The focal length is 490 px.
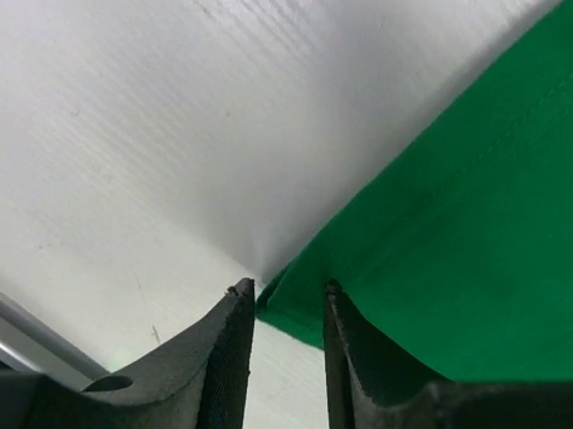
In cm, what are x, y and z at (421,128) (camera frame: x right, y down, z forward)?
(3.4, -2.1, 12.2)

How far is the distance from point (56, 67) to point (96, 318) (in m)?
0.09

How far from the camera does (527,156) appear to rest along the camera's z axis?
11.9 cm

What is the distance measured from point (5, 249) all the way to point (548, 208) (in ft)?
0.58

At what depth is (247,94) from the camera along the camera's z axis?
0.13 m

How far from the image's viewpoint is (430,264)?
14.0 centimetres

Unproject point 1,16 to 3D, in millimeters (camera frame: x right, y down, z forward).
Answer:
(-75, -52, 134)

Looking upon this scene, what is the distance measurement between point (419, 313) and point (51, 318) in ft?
0.46

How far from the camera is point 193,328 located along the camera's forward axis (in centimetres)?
10.8

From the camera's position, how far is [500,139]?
0.12 metres

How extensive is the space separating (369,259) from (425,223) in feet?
0.07

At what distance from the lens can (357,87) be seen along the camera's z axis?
0.397 feet

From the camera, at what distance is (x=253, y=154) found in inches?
5.38

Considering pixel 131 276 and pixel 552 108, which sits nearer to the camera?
pixel 552 108

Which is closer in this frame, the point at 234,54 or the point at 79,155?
the point at 234,54

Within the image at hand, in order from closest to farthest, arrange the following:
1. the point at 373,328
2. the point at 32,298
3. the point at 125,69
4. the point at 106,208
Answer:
the point at 373,328, the point at 125,69, the point at 106,208, the point at 32,298

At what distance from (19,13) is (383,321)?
13.4 centimetres

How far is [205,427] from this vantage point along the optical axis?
0.08 m

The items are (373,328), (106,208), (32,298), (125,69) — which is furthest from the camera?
(32,298)

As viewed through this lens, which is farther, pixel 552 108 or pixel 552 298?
pixel 552 298

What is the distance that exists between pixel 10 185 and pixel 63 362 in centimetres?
8.2

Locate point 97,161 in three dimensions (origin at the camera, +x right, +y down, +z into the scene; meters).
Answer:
(-0.056, -0.016, 0.150)

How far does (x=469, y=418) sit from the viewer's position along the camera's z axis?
3.2 centimetres
